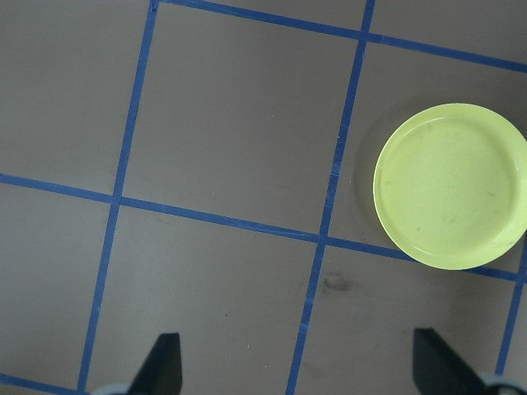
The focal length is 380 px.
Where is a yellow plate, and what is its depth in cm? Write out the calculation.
Pixel: (450, 176)
Opposite edges: (450, 104), (450, 268)
Span in the image = 268 − 104 = 164 px
Physical span ≈ 18.5 cm
Depth = focal length × physical span ÷ span in the image = 380 × 18.5 ÷ 164 = 42.9 cm
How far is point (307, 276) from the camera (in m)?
0.445
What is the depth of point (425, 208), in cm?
43.8
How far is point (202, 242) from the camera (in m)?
0.444
